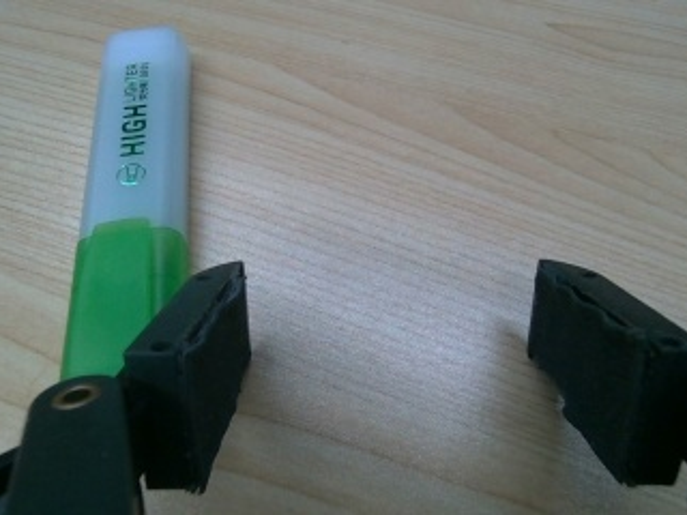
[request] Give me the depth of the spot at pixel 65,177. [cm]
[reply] 13.6 centimeters.
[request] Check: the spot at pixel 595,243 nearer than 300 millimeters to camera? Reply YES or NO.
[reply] YES.
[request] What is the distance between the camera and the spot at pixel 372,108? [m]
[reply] 0.150 meters.
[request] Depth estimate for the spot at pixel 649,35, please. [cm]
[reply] 16.7 centimeters.
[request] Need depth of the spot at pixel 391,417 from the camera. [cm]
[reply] 10.2 centimeters.
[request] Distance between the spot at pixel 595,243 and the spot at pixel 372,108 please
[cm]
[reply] 7.8 centimeters.
